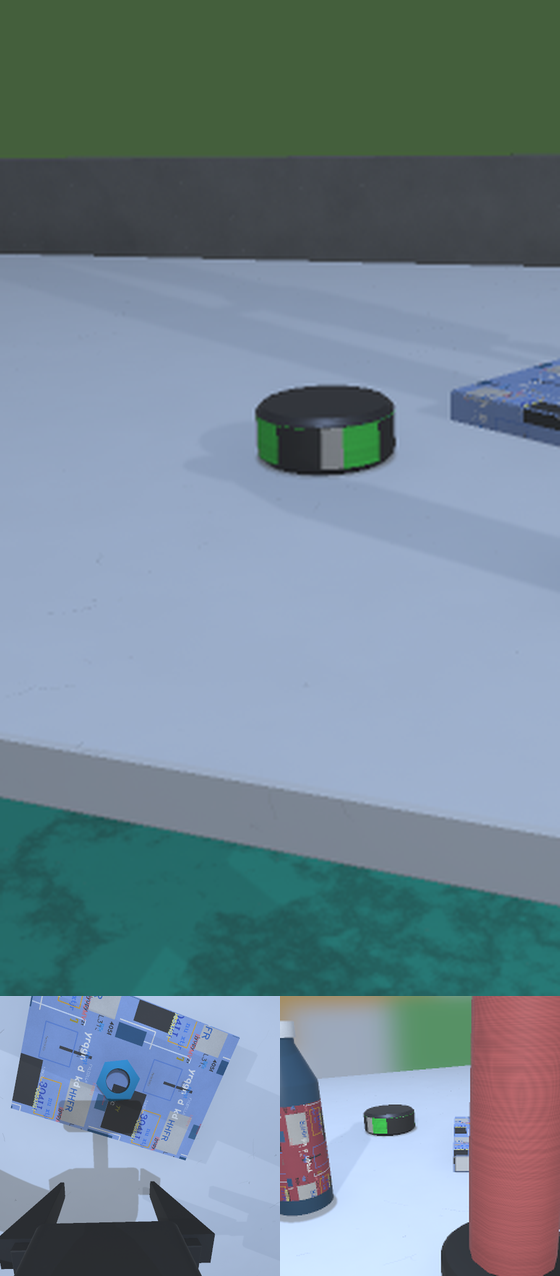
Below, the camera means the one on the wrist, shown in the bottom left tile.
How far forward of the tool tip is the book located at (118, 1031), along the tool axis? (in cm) 3.0
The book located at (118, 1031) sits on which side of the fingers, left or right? right
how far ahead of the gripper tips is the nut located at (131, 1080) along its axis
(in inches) 0.5
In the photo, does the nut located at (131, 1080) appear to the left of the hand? no
